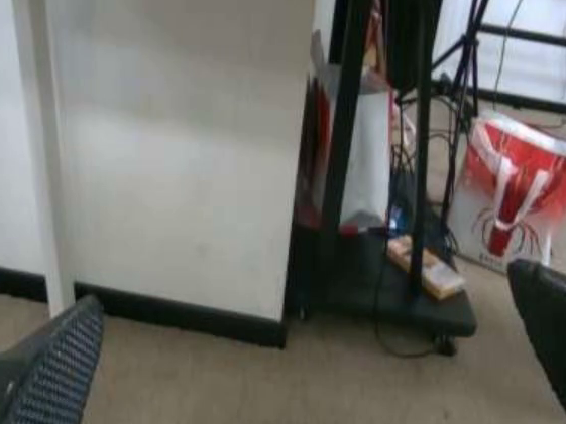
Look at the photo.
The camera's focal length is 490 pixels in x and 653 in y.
**Question:** What is the distance between the camera and the surface at (517, 367), in millimetres? Use a full sentence.
**Answer:** From where the picture was taken, the surface at (517, 367) is about 1072 millimetres away.

**Question:** Need depth of the surface at (366, 191) from the camera. In millimetres, please. Use a full sentence.
**Answer:** Relative to the camera, the surface at (366, 191) sits at a depth of 1121 millimetres.

**Question:** Is it more than 1000 millimetres from the camera to the surface at (11, 30)?
**Answer:** No

**Question:** Farther one, the surface at (219, 22) or the surface at (556, 28)? Use a full sentence.
**Answer:** Of the two, the surface at (219, 22) and the surface at (556, 28), the farther is the surface at (556, 28).

**Question:** Please determine how far apart the surface at (11, 30) and the surface at (336, 392) are. In millimetres, please. Use a full sentence.
**Answer:** The distance separating the surface at (11, 30) and the surface at (336, 392) is roughly 756 millimetres.

**Question:** What depth does the camera see the surface at (336, 392) at, in millimetres? Use a full sentence.
**Answer:** Seen from the camera, the surface at (336, 392) lies at a depth of 934 millimetres.

**Question:** Compute the depth of the surface at (552, 95) in camera coordinates. In millimetres, please. Use a full sentence.
**Answer:** The estimated depth of the surface at (552, 95) from the camera is 2859 millimetres.

